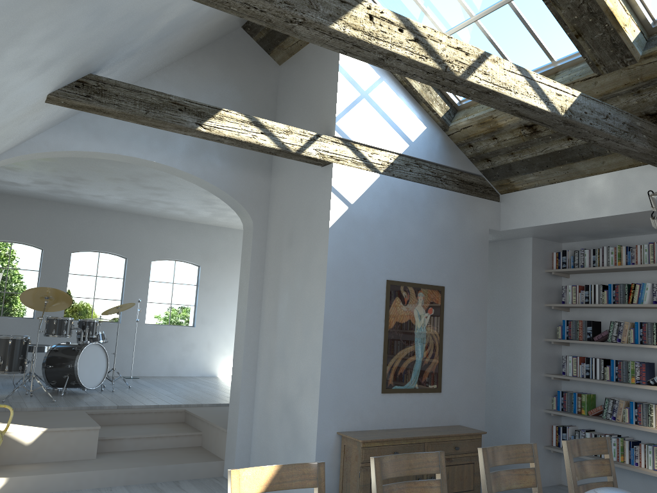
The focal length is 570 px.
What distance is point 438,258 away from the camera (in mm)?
5751

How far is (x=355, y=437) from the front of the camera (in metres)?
4.75

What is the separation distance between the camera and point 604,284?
6317 mm

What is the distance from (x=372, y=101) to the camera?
5.47 m

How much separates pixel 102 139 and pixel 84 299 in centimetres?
552

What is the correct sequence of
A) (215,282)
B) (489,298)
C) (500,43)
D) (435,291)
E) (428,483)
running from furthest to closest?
(215,282) > (489,298) > (435,291) > (500,43) > (428,483)

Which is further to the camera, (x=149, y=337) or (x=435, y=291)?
(x=149, y=337)

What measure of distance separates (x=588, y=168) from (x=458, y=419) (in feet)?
9.00

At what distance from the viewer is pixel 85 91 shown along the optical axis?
409cm

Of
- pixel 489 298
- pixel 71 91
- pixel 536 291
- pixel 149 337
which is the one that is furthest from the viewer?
pixel 149 337

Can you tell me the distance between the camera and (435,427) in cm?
550

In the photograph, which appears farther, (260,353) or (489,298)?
(489,298)

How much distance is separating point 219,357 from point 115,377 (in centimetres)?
198

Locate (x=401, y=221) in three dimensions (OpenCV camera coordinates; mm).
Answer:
(715, -240, 5539)

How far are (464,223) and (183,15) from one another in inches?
134

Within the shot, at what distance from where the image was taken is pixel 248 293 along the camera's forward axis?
599 cm

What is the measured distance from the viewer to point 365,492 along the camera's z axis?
15.3 ft

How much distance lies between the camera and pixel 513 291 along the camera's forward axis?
21.9 ft

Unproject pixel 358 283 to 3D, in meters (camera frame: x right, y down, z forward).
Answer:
(0.27, 0.34, 5.20)

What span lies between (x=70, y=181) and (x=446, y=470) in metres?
6.38

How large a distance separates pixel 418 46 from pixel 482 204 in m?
3.29

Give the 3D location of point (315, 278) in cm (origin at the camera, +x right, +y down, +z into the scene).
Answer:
(-12, 29, 518)
